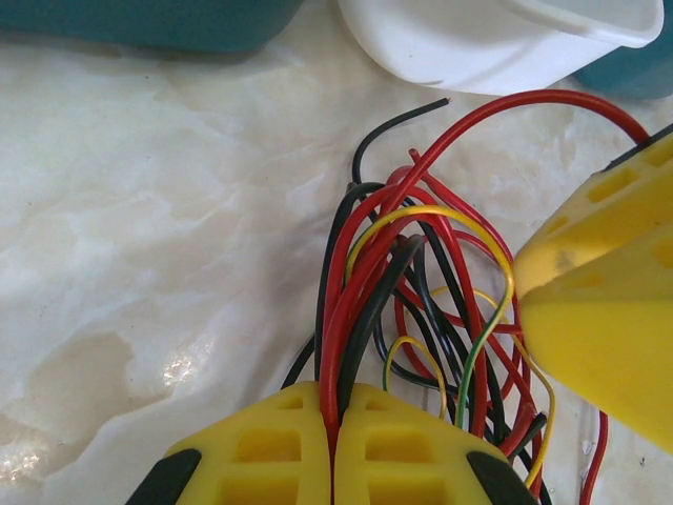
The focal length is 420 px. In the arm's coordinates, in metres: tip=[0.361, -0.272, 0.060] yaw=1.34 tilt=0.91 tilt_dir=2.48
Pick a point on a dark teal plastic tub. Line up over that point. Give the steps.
Dark teal plastic tub: at (192, 25)
Spot straight below the gripper: (267, 406)
Error right in the picture ≈ -0.041 m
Error up in the picture ≈ 0.109 m
Picture right, in the arm's axes = (cos(yaw), sin(yaw)) = (cos(1.34), sin(1.34)) = (0.229, 0.973)
Picture up, in the arm's axes = (-sin(yaw), cos(yaw)) = (-0.973, 0.229)
Move = error right · picture right + error up · picture up = -0.041 · (0.229, 0.973) + 0.109 · (-0.973, 0.229) = (-0.115, -0.015) m
Target = tip + move = (0.361, -0.272) + (-0.115, -0.015) = (0.246, -0.287) m
Length of the move = √((-0.115)² + (-0.015)²) = 0.116 m
Lined up before the move (within 0.02 m)? 0.116 ≥ 0.02, so no
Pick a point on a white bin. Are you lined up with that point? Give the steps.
White bin: at (475, 46)
Spot straight below the gripper: (267, 406)
Error right in the picture ≈ 0.060 m
Error up in the picture ≈ 0.133 m
Picture right, in the arm's axes = (cos(yaw), sin(yaw)) = (cos(1.34), sin(1.34)) = (0.229, 0.973)
Picture up, in the arm's axes = (-sin(yaw), cos(yaw)) = (-0.973, 0.229)
Move = error right · picture right + error up · picture up = 0.060 · (0.229, 0.973) + 0.133 · (-0.973, 0.229) = (-0.116, 0.089) m
Target = tip + move = (0.361, -0.272) + (-0.116, 0.089) = (0.245, -0.183) m
Length of the move = √((-0.116)² + 0.089²) = 0.146 m
Lined up (within 0.02 m)? 0.146 ≥ 0.02, so no
